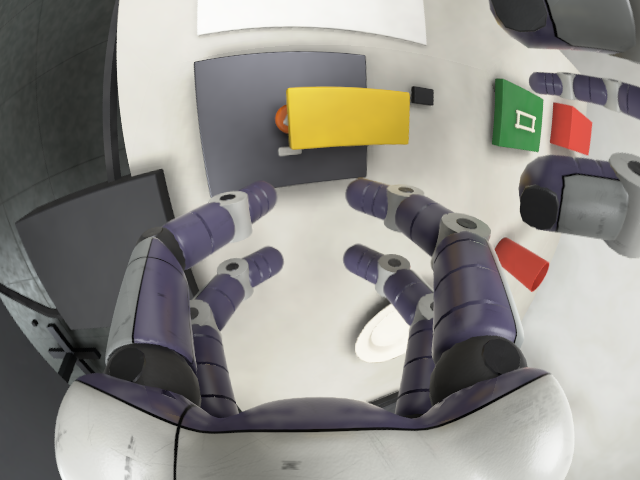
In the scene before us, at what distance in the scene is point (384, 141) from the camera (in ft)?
0.661

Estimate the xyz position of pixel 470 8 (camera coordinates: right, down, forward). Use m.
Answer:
(0.220, -0.338, 0.200)

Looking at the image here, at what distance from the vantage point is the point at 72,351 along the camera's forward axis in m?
0.961

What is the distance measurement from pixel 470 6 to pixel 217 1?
0.342 m

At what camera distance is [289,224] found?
285 millimetres

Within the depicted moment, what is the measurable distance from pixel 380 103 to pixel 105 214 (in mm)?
286

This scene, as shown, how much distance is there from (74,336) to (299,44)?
2018 mm

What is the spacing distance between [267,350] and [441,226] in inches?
13.88

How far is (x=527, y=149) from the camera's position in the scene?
0.318 metres

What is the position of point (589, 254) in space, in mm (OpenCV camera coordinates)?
(1389, 75, 735)

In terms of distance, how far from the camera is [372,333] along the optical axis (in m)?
0.412

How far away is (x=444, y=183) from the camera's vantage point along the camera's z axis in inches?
12.77

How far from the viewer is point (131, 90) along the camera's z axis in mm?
164

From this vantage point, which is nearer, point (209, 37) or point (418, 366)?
point (418, 366)

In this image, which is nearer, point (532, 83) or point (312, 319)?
point (532, 83)

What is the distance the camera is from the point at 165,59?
0.533ft

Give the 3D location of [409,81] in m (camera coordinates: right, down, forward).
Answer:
(0.107, -0.189, 0.242)

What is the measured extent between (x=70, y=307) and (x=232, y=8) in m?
0.412

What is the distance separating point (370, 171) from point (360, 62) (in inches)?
5.03

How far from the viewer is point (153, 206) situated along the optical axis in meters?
0.204

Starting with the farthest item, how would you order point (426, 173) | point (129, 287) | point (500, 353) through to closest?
point (426, 173) > point (129, 287) > point (500, 353)

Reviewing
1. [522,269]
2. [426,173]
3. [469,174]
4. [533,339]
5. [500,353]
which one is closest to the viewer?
[500,353]

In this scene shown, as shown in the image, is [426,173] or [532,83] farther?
[426,173]
